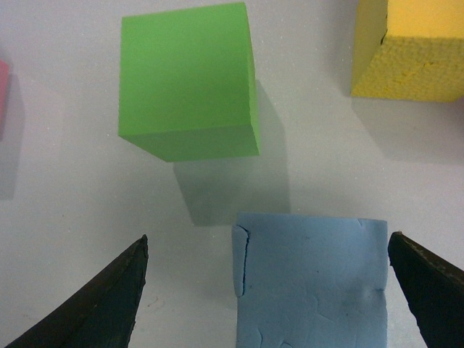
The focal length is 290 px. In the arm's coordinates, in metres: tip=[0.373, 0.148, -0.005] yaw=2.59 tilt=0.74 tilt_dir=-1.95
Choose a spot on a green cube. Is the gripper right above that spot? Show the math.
Green cube: pixel (187, 90)
Spot straight below the gripper: (256, 241)
Offset right in the image ≈ -0.033 m
Offset up in the image ≈ 0.069 m
Image right, in the arm's axes = (cos(yaw), sin(yaw)) = (cos(2.59), sin(2.59)) = (-0.852, 0.524)
Image up, in the arm's axes = (-sin(yaw), cos(yaw)) = (-0.524, -0.852)
Move = offset right × image right + offset up × image up = -0.033 × (-0.852, 0.524) + 0.069 × (-0.524, -0.852) = (-0.008, -0.076) m
Target = tip + move = (0.373, 0.148) + (-0.008, -0.076) = (0.365, 0.072) m
Length of the move = √((-0.008)² + (-0.076)²) = 0.076 m
Lined up (within 0.02 m)? 0.076 ≥ 0.02, so no
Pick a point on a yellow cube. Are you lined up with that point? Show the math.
Yellow cube: pixel (409, 51)
Spot straight below the gripper: (256, 241)
Offset right in the image ≈ 0.070 m
Offset up in the image ≈ 0.087 m
Image right, in the arm's axes = (cos(yaw), sin(yaw)) = (cos(2.59), sin(2.59)) = (-0.852, 0.524)
Image up, in the arm's axes = (-sin(yaw), cos(yaw)) = (-0.524, -0.852)
Move = offset right × image right + offset up × image up = 0.070 × (-0.852, 0.524) + 0.087 × (-0.524, -0.852) = (-0.105, -0.037) m
Target = tip + move = (0.373, 0.148) + (-0.105, -0.037) = (0.268, 0.111) m
Length of the move = √((-0.105)² + (-0.037)²) = 0.111 m
Lined up (within 0.02 m)? 0.111 ≥ 0.02, so no
